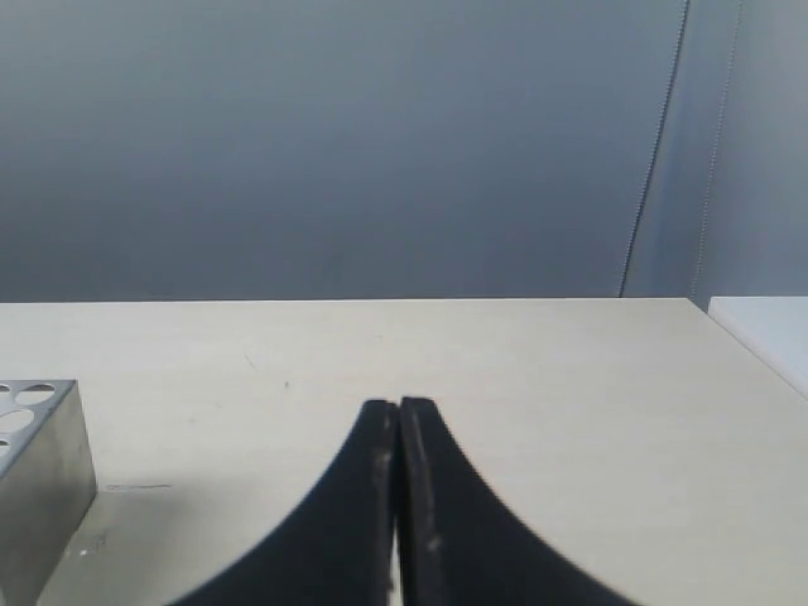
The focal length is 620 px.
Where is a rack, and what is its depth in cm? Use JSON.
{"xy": [37, 493], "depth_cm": 33.7}
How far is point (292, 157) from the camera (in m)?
0.82
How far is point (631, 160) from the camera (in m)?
0.83
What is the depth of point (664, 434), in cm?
48.0
